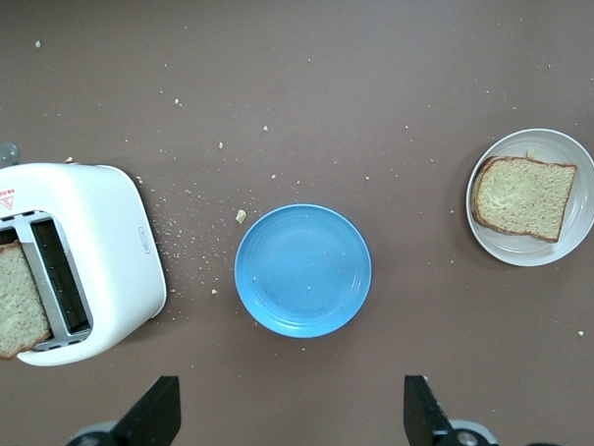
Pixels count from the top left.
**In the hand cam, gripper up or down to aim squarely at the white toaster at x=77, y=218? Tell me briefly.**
Up, in the camera frame.

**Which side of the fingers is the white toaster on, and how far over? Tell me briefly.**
0.244 metres left, more or less.

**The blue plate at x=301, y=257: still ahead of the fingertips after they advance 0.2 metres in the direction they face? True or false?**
True

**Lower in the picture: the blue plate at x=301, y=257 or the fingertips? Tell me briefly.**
In the picture, the fingertips appear lower than the blue plate at x=301, y=257.

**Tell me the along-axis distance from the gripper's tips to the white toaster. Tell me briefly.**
The white toaster: 0.241 metres.

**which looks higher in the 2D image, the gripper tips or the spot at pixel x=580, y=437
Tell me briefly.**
In the 2D image, the gripper tips appear higher than the spot at pixel x=580, y=437.

